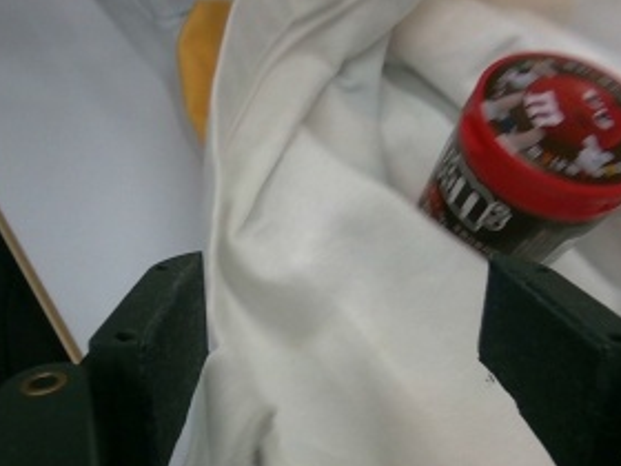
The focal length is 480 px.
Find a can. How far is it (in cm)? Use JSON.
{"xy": [544, 156], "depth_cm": 15.0}
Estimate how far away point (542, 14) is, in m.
0.25
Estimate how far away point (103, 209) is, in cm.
21.7
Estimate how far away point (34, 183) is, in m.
0.22
